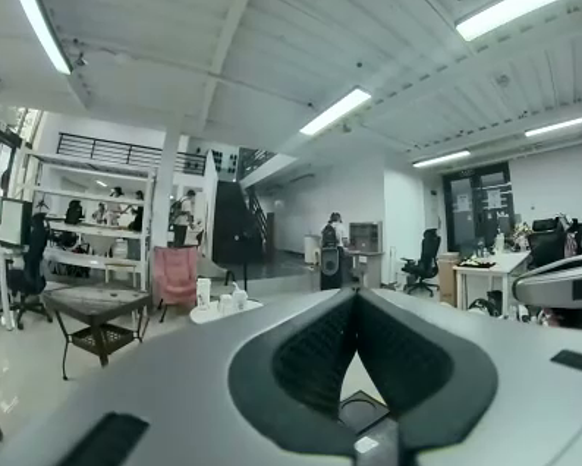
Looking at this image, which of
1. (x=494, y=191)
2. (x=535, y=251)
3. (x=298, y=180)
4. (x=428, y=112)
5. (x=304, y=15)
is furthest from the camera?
(x=298, y=180)

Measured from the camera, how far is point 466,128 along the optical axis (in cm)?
271.6

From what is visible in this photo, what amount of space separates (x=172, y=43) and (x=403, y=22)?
2.21 metres

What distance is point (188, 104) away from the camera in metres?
2.97

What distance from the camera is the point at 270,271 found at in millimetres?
4604

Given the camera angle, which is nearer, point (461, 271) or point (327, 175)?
point (461, 271)

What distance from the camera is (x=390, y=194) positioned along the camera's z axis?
155.95 inches

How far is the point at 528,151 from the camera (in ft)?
8.99

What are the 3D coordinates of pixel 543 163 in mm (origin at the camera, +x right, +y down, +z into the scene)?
(5348, -1210, 2681)

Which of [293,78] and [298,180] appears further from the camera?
[298,180]

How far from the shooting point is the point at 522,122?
1.99m

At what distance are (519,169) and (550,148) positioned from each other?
0.86 meters

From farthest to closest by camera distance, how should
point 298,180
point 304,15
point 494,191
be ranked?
1. point 298,180
2. point 494,191
3. point 304,15

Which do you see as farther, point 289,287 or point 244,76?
point 289,287

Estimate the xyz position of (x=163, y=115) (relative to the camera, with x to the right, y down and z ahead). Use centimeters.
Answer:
(-214.3, -173.5, 319.5)

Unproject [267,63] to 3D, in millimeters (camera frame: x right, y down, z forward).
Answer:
(-343, -1720, 1946)

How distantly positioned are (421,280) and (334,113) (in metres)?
3.37

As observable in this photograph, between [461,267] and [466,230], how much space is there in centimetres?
338.2

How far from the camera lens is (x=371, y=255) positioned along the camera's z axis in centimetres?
402.1

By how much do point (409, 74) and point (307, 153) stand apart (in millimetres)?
2551

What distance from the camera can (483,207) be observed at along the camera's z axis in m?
3.99

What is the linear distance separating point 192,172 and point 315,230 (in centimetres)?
542.5

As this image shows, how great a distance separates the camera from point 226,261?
17.501 ft
